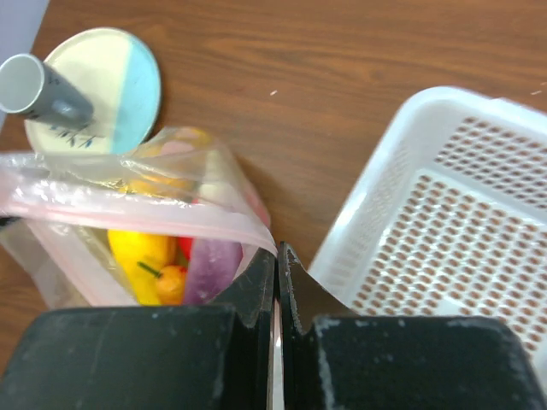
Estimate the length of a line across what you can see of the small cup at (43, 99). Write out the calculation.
True size ≈ 6.2 cm
Opposite edges: (38, 120), (52, 68)
Size in pixels = √((52 - 38)² + (120 - 68)²) = 54 px
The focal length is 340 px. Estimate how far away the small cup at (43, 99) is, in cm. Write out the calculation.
Depth = focal length · true size / size in pixels = 340 · 6.2 / 54 = 39.0 cm
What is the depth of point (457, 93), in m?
0.266
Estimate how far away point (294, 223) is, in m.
0.388
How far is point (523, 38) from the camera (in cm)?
36.3
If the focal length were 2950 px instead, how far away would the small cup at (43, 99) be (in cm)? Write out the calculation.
Depth = focal length · true size / size in pixels = 2950 · 6.2 / 54 = 338.7 cm
